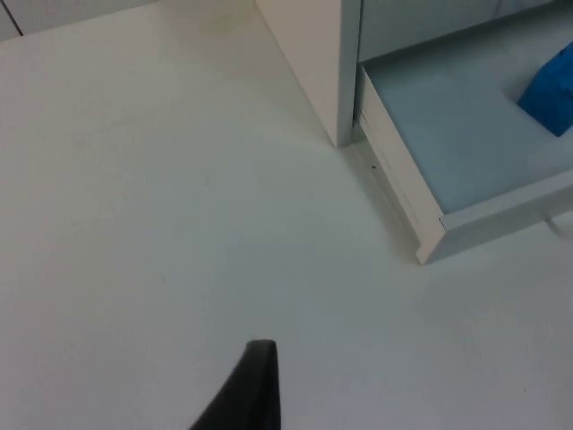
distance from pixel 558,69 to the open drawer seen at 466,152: 9.9 centimeters.
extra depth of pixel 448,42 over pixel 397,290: 11.3 centimeters.
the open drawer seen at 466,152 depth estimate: 50.0 centimeters.
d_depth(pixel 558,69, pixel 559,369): 6.5 centimeters.
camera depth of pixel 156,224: 48.1 centimeters.
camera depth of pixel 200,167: 51.0 centimeters.
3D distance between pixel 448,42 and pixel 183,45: 27.6 centimeters.
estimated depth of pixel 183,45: 59.4 centimeters.
